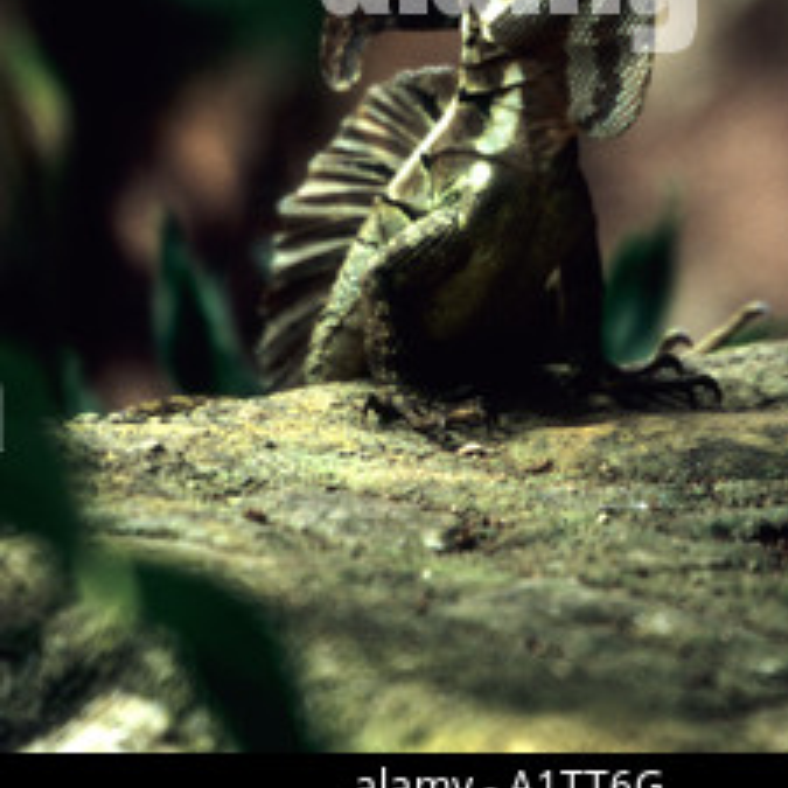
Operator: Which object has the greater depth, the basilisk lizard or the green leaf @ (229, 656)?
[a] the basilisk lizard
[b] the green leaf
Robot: [a]
